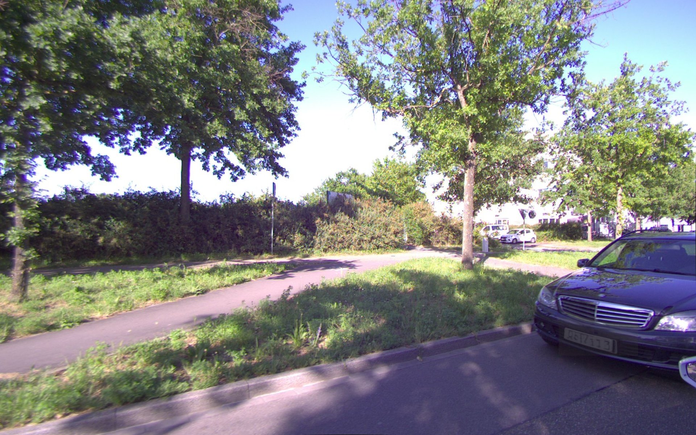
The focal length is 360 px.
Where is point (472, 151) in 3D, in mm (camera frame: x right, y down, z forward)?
(3678, -1980, 10759)

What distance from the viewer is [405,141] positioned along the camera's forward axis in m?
14.2

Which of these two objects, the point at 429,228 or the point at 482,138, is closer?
the point at 482,138

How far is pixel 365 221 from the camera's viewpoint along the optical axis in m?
17.8

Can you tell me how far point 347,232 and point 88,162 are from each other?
436 inches

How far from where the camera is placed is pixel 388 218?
19.4m

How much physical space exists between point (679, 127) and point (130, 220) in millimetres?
21682

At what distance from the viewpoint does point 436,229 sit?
23369mm

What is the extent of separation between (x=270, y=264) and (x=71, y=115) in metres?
5.68

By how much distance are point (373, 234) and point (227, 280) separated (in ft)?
34.5

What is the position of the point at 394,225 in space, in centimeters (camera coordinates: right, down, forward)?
(231, 27, 1868)

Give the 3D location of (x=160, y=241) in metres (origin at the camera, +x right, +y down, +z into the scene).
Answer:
(-6.97, 0.77, 13.04)

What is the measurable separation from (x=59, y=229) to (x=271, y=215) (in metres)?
7.16

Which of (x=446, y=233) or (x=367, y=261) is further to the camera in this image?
(x=446, y=233)

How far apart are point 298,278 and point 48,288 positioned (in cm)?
473

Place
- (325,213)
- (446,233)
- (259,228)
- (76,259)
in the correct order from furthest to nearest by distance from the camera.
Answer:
1. (446,233)
2. (325,213)
3. (259,228)
4. (76,259)

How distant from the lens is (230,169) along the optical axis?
17.9 m

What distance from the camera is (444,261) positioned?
1181 centimetres

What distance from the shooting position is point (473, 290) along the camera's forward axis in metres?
7.29

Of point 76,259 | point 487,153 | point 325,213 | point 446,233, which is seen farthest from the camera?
point 446,233

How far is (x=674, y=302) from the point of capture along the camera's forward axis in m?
3.73

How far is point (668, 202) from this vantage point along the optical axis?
1579 inches

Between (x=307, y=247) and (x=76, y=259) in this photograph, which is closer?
(x=76, y=259)
